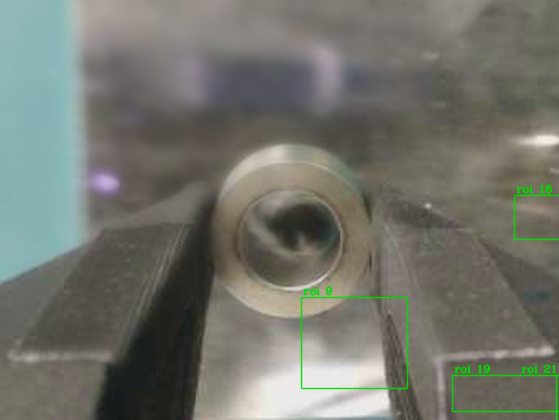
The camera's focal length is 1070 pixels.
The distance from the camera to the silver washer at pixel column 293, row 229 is 16.8 centimeters.
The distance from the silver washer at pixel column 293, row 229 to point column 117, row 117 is 6.7 centimeters.
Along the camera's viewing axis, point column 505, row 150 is 22.5 centimeters out.
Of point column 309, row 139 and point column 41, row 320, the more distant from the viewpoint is point column 309, row 139.
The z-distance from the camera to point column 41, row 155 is 24.6 centimeters.
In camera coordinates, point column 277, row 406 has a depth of 23.0 centimeters.
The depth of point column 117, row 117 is 22.0 centimeters.
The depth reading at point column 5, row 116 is 24.5 centimeters.
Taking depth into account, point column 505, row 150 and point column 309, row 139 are 4.2 centimeters apart.
